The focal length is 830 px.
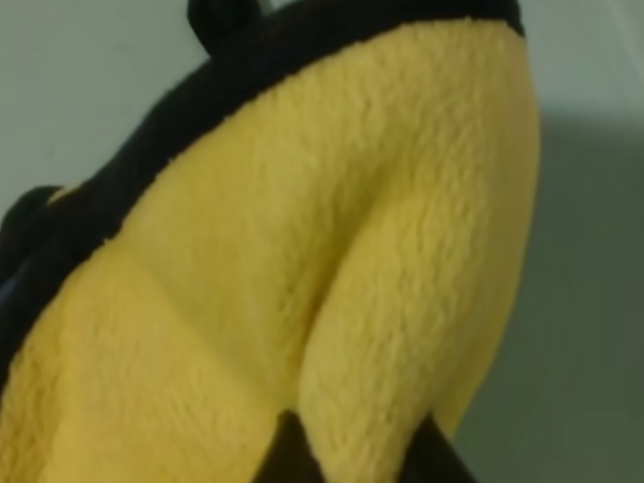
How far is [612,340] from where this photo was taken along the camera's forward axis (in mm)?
223

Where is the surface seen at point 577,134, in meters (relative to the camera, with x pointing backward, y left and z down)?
(-0.241, -0.074, -0.031)

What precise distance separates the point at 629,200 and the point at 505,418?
71mm

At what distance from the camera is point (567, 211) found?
235 mm

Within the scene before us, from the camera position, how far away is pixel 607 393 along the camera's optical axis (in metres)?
0.218

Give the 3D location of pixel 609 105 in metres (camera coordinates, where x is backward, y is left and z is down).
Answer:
(-0.244, -0.084, -0.040)

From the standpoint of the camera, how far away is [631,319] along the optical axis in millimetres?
224

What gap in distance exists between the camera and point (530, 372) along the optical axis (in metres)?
0.222

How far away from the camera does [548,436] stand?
0.710 ft

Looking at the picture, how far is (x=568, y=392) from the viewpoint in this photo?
219 millimetres

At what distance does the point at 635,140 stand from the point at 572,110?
1.9 cm

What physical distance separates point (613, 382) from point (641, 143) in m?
0.070

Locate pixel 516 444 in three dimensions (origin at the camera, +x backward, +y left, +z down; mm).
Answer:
(-216, -51, 53)

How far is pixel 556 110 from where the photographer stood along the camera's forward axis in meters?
0.244

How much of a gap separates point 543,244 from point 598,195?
0.070 feet

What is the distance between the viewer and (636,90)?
24.4 cm
